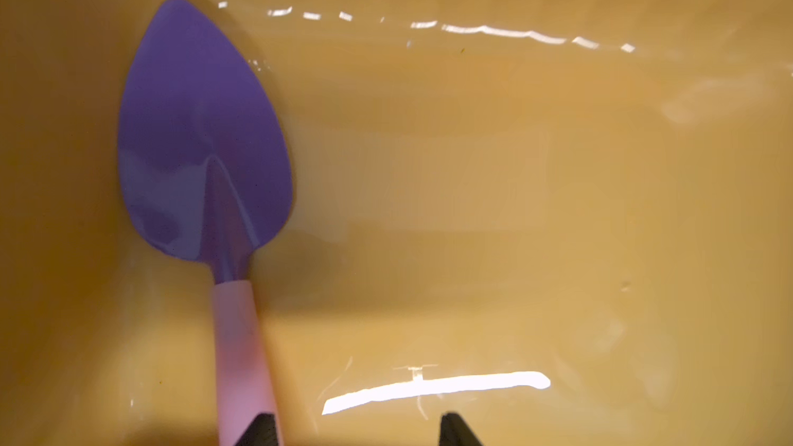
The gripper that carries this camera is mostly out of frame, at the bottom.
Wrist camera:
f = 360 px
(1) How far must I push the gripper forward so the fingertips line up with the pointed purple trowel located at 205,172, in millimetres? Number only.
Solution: 88
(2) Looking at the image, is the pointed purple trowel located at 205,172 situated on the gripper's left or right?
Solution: left
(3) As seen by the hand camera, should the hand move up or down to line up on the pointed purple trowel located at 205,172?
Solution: up
